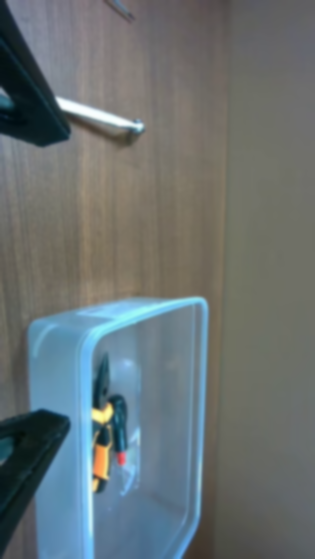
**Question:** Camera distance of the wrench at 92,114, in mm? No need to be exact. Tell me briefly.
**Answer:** Around 286 millimetres.

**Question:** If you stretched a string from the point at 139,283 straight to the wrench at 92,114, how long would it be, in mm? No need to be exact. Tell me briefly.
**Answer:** roughly 204 millimetres

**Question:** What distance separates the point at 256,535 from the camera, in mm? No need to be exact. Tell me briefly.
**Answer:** Around 620 millimetres.

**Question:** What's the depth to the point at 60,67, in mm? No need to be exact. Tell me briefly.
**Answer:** About 265 millimetres.

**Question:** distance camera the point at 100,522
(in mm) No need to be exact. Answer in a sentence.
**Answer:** The point at 100,522 sits about 354 millimetres away.

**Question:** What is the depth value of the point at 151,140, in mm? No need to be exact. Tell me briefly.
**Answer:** About 382 millimetres.

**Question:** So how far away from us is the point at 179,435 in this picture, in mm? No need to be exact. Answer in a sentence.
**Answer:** The camera is 366 millimetres from the point at 179,435.

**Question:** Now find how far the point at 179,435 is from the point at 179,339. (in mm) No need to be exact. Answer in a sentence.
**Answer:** It's about 129 millimetres.

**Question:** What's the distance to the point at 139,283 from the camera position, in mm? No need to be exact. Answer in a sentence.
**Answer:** That's 386 millimetres.

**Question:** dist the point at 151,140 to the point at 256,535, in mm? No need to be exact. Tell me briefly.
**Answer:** Just about 822 millimetres.

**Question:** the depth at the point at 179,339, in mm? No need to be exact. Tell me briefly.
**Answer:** 352 millimetres.

